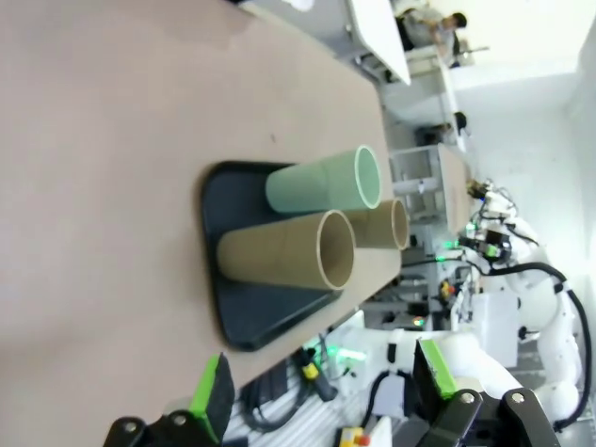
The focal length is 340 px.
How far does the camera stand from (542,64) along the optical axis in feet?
8.510

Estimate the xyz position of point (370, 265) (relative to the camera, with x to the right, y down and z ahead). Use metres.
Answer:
(0.179, 0.104, 0.829)

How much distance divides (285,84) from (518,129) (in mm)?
4395

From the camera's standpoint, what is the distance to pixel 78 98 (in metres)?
0.284

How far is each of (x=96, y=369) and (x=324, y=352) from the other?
0.682m

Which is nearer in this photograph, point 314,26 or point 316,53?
point 316,53

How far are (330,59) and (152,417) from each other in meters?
0.803

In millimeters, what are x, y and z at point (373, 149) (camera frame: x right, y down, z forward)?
(210, -208, 926)

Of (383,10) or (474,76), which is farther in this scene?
(474,76)

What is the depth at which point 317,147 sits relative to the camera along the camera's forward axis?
26.29 inches

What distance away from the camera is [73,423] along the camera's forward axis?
0.242 metres

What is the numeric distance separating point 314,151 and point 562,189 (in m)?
4.426

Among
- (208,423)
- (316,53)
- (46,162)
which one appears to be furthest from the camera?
(316,53)

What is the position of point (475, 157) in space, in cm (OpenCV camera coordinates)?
(233.2, -87.7, 405.7)

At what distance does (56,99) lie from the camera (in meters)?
0.263

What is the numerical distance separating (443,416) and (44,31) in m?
0.427

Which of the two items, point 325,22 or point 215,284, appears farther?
point 325,22

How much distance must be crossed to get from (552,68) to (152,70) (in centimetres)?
379.7

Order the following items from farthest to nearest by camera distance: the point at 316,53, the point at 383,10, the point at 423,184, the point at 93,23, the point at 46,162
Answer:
1. the point at 423,184
2. the point at 383,10
3. the point at 316,53
4. the point at 93,23
5. the point at 46,162

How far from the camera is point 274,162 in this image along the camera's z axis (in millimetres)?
523

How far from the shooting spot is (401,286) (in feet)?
9.042

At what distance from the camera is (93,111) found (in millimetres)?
299

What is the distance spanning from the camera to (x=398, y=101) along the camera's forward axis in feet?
11.978
